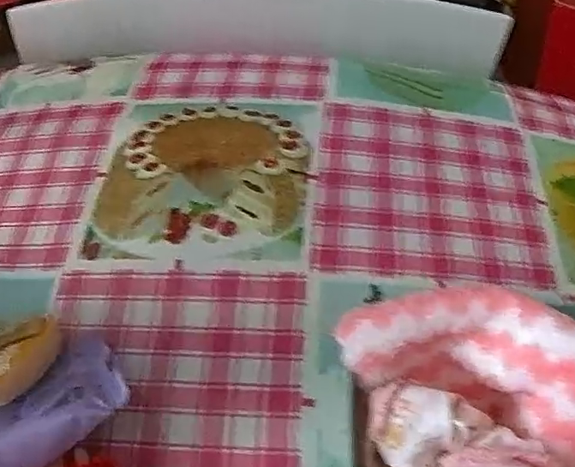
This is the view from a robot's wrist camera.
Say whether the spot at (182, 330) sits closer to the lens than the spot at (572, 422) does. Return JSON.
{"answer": false}
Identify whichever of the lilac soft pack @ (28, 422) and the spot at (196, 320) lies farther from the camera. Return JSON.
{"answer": "spot at (196, 320)"}
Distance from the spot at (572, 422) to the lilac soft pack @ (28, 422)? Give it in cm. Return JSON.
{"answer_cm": 18.6}
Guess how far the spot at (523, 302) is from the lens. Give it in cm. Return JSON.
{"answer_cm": 15.4}
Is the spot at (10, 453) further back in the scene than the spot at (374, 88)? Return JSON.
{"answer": false}
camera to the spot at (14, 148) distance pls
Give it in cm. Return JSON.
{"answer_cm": 30.6}
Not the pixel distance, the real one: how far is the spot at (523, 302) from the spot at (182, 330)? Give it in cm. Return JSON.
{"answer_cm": 14.3}
